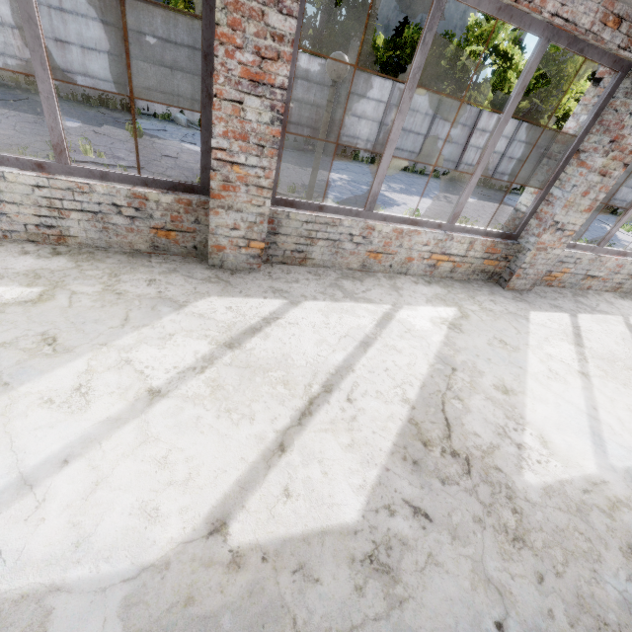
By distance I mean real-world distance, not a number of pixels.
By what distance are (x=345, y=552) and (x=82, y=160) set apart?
411 inches

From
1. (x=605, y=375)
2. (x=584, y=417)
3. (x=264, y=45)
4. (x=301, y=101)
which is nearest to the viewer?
(x=264, y=45)

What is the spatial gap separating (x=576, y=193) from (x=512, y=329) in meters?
2.00

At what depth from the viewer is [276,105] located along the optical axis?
277 cm

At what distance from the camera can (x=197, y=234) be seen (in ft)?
11.6

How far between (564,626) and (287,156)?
1548 cm

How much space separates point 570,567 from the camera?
196 centimetres

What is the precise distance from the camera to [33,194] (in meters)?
2.94

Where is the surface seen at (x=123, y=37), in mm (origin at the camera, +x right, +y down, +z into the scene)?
(-7697, -11180, 12664)

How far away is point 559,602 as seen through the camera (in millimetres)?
1790

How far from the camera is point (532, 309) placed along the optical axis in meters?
4.74

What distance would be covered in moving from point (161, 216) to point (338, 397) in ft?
8.54

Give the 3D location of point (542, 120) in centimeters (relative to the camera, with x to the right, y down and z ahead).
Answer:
(1786, -1537, 2491)

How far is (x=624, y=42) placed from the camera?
10.9 feet

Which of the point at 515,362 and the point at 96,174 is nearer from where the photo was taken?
the point at 96,174

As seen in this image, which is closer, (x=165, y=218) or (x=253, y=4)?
(x=253, y=4)

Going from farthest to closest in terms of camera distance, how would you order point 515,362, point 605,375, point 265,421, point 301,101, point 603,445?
1. point 301,101
2. point 605,375
3. point 515,362
4. point 603,445
5. point 265,421

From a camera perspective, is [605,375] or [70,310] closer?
[70,310]

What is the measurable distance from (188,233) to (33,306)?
1538 millimetres

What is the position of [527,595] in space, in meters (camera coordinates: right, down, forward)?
(1.19, 1.58, 1.78)

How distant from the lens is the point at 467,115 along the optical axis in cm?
1788

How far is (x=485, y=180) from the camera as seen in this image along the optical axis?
20109 mm

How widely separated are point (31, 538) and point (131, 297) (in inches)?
75.5
